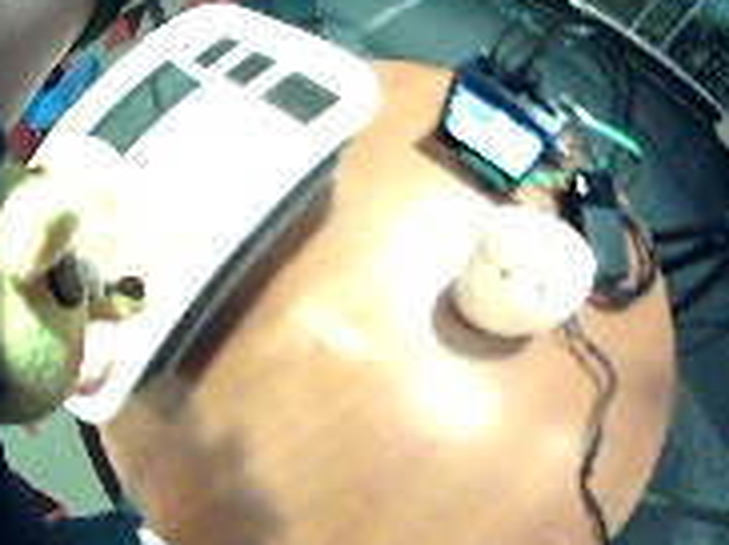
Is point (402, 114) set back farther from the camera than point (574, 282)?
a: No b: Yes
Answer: b: Yes
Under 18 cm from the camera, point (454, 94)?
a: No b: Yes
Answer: a: No
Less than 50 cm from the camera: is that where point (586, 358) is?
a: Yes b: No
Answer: a: Yes
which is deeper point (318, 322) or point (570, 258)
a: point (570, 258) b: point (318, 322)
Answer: b: point (318, 322)
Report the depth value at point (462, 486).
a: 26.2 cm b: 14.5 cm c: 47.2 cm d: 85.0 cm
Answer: a: 26.2 cm
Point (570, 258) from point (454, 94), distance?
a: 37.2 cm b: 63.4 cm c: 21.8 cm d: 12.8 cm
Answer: c: 21.8 cm
